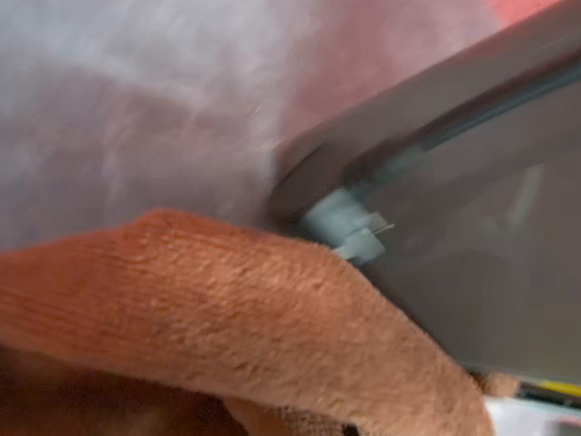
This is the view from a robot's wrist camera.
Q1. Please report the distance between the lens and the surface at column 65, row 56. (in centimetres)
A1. 12.9 cm

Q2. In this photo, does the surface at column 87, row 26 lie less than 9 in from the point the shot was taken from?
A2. yes

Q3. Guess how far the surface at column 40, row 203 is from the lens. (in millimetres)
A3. 118 mm

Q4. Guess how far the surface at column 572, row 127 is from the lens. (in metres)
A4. 0.074 m

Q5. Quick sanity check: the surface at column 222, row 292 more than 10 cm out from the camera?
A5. no

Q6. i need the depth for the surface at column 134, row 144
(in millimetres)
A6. 140 mm

